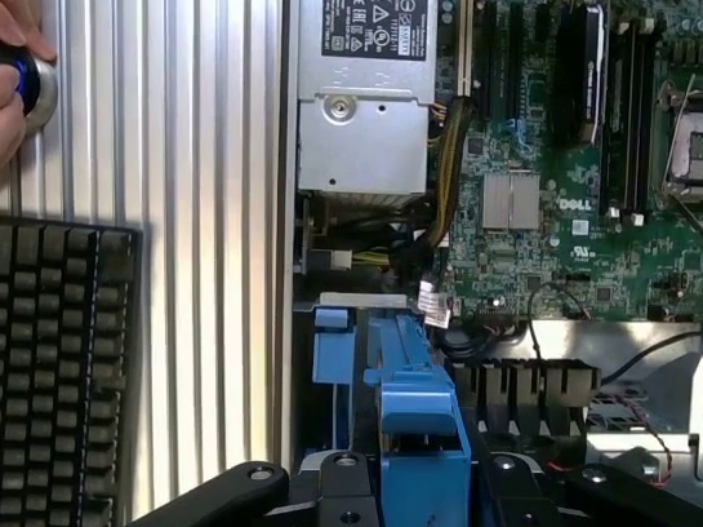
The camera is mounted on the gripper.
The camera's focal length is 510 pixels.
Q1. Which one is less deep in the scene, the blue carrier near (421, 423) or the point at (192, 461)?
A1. blue carrier near (421, 423)

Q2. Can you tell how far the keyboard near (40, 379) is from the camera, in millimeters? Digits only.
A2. 385

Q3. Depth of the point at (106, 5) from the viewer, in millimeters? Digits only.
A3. 409

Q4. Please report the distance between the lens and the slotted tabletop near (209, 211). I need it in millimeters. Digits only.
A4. 417

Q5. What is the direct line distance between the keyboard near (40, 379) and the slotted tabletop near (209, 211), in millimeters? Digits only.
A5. 177

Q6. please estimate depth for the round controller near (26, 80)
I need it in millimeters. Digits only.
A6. 386

